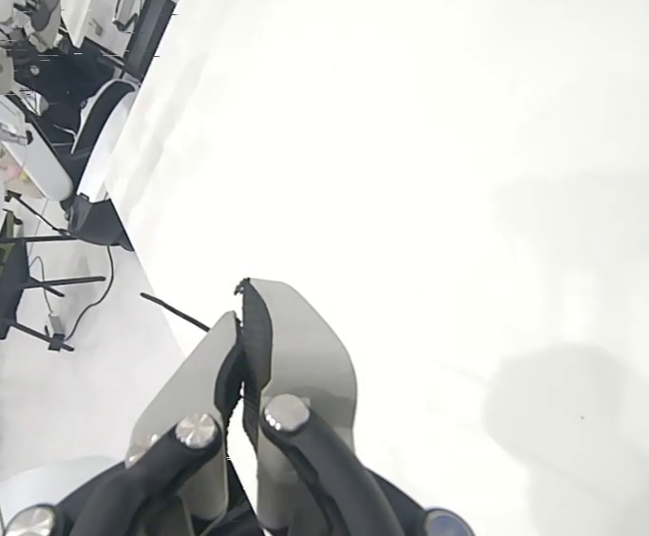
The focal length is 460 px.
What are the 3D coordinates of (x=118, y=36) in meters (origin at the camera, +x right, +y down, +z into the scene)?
(-1.330, -1.490, 2.750)

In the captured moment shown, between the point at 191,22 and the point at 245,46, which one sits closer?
the point at 245,46

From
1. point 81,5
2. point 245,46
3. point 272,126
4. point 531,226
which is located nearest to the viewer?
point 531,226

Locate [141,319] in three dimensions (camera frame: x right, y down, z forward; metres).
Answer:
(-0.871, 0.248, 1.938)

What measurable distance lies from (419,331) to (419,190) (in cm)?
8.4

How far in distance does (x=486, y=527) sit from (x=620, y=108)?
0.194 meters

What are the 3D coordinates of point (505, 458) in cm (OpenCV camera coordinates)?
(8.1, 8.8, 20.2)

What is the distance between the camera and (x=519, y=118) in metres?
0.248

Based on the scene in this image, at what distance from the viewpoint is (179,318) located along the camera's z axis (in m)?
0.404

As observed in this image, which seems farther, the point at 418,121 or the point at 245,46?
the point at 245,46

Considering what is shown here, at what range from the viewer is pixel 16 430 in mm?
2990

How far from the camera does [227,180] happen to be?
1.350ft

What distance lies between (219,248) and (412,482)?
256 mm

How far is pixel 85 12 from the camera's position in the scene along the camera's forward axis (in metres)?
1.290

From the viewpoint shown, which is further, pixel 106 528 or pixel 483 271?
pixel 483 271

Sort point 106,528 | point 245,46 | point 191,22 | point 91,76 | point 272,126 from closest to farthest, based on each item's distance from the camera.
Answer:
point 106,528 < point 272,126 < point 245,46 < point 191,22 < point 91,76

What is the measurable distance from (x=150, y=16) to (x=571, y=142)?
269.3cm

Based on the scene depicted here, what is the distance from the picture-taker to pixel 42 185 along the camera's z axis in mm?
1667

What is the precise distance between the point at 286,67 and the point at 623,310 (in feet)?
1.032

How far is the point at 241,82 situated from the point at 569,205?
0.326m

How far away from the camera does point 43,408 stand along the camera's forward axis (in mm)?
2670

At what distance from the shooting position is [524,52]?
257 millimetres

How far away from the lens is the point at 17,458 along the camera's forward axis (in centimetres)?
283.9
